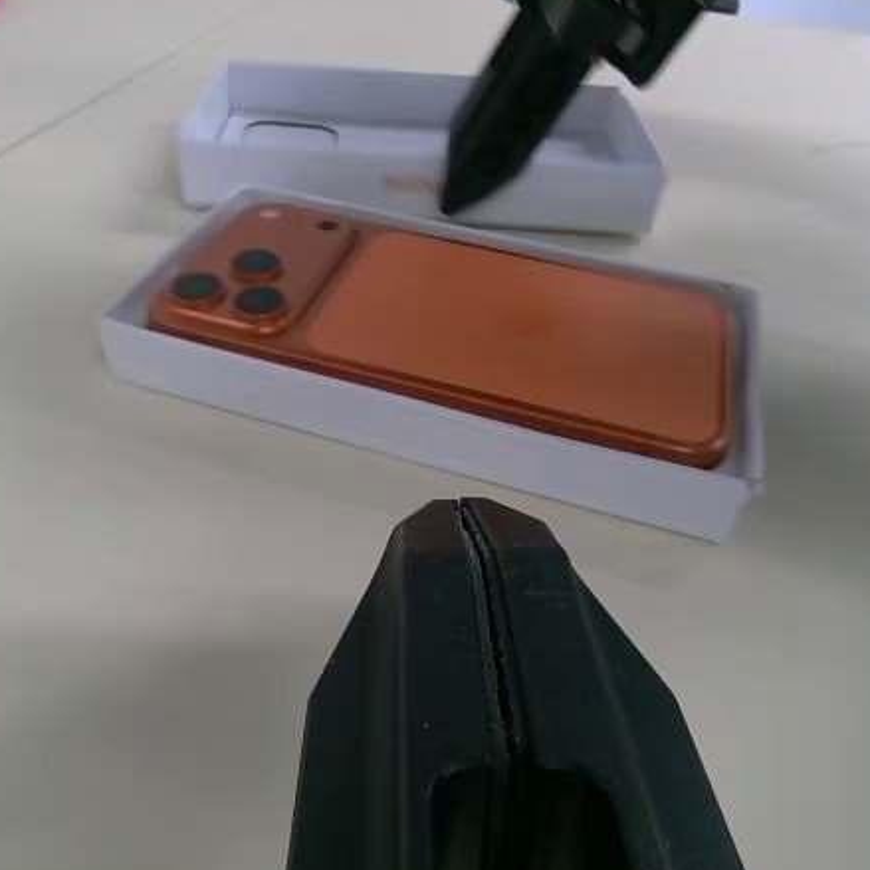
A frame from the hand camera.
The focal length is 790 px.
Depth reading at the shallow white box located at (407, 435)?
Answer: ~8.1 in
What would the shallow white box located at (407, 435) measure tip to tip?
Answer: ~6.9 in
